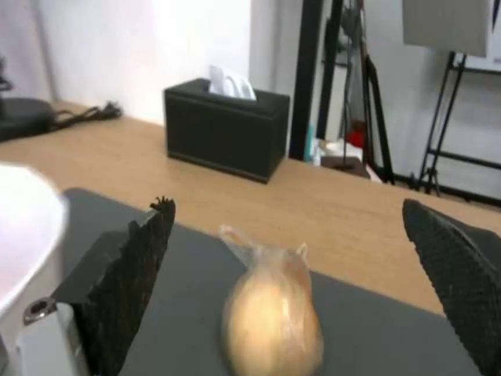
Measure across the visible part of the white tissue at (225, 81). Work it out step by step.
Actual size ≈ 8.2 cm
Opposite edges: (210, 78), (252, 87)
Size in pixels = √((252 - 210)² + (87 - 78)²) = 43 px
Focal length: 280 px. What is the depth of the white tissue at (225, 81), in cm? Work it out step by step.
Depth = focal length × actual size / size in pixels = 280 × 8.2 / 43 = 53.4 cm
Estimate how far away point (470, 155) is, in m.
2.523
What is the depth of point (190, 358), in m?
0.237
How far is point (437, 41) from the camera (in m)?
1.442
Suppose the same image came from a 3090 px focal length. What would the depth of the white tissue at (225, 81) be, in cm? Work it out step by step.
Depth = focal length × actual size / size in pixels = 3090 × 8.2 / 43 = 589.3 cm
